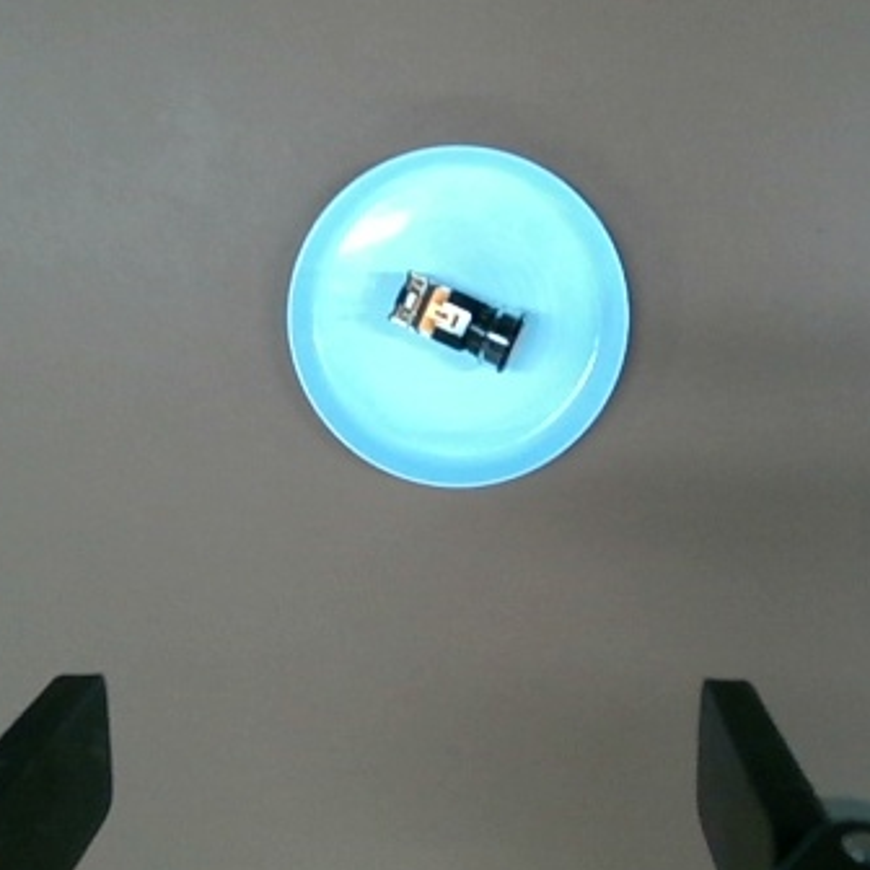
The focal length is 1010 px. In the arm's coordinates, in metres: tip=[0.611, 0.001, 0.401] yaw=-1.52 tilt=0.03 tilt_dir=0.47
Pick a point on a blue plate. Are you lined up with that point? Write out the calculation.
Blue plate: pixel (472, 216)
Going straight down, the gripper lands at: (458, 423)
Offset right in the image ~ 0.009 m
Offset up in the image ~ 0.116 m
Image right, in the arm's axes = (cos(yaw), sin(yaw)) = (cos(-1.52), sin(-1.52)) = (0.051, -0.999)
Image up, in the arm's axes = (-sin(yaw), cos(yaw)) = (0.999, 0.051)
Move = offset right * image right + offset up * image up = 0.009 * (0.051, -0.999) + 0.116 * (0.999, 0.051) = (0.116, -0.003) m
Target = tip + move = (0.611, 0.001) + (0.116, -0.003) = (0.727, -0.002) m
Length of the move = sqrt(0.116**2 + (-0.003)**2) = 0.116 m
Lined up (within 0.02 m)? 0.116 >= 0.02, so no
